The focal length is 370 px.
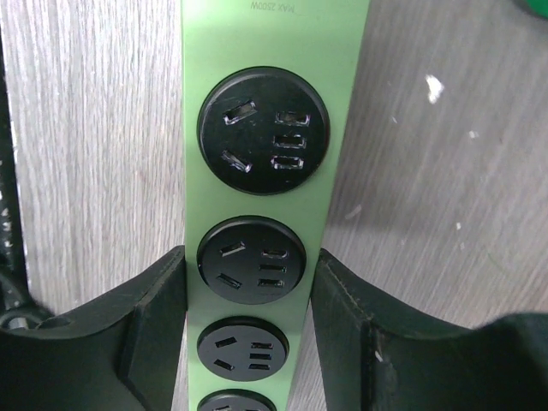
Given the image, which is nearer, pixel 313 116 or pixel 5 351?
pixel 5 351

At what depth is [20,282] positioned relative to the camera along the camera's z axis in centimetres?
21.8

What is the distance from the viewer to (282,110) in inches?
3.83

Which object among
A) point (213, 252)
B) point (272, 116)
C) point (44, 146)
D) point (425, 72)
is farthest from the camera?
point (44, 146)

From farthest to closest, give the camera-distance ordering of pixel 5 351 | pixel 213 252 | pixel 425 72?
pixel 425 72 > pixel 213 252 > pixel 5 351

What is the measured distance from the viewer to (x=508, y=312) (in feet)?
0.66

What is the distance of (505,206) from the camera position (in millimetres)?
176

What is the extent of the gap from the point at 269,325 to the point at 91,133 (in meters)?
0.12

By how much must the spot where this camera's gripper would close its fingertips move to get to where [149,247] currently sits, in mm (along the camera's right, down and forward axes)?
(-58, 4, 52)

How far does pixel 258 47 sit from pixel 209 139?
0.03 m

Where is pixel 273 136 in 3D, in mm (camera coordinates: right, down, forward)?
(0, -19, 101)

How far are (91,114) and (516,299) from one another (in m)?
0.23

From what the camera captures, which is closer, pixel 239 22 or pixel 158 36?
pixel 239 22

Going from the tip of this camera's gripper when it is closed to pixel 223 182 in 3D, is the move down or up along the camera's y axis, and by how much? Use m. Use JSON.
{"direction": "up", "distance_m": 0.027}

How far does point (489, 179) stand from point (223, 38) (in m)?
0.14

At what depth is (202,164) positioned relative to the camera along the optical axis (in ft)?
0.36

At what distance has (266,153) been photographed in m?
0.10

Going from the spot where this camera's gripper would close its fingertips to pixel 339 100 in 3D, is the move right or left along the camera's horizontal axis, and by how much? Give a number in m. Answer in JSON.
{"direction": "right", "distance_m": 0.028}

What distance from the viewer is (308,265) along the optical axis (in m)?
0.13

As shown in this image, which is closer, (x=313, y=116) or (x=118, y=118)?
(x=313, y=116)

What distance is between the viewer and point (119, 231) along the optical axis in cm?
19.8

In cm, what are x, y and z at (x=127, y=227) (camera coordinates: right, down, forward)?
(-8.0, 1.2, 19.7)

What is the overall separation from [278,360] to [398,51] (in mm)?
132

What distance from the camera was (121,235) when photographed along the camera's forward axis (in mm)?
199

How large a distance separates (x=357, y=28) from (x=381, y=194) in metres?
0.10

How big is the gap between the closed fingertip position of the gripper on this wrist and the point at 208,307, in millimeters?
26

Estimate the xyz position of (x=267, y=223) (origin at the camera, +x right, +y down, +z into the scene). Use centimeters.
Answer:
(-0.2, 0.6, 11.5)
